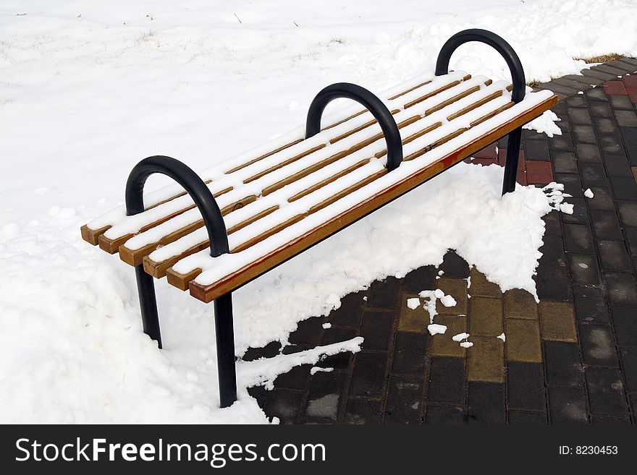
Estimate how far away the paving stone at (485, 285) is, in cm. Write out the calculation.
Edges: (469, 292), (501, 292)
Actual size: about 16.0 cm
Size in pixels = 501 - 469 = 32 px
Focal length: about 770 px
Depth = focal length * actual size / size in pixels = 770 * 16.0 / 32 = 385.0 cm
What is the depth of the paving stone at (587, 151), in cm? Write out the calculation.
Edges: (576, 152), (600, 153)
Actual size: about 15.3 cm
Size in pixels = sqrt((600 - 576)^2 + (153 - 152)^2) = 24 px
Depth = focal length * actual size / size in pixels = 770 * 15.3 / 24 = 490.9 cm
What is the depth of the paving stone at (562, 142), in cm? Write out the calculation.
Edges: (549, 143), (573, 143)
Actual size: about 16.2 cm
Size in pixels = 573 - 549 = 24 px
Depth = focal length * actual size / size in pixels = 770 * 16.2 / 24 = 519.8 cm
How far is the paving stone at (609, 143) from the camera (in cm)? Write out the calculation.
Edges: (599, 146), (622, 146)
Actual size: about 15.5 cm
Size in pixels = 622 - 599 = 23 px
Depth = focal length * actual size / size in pixels = 770 * 15.5 / 23 = 518.9 cm
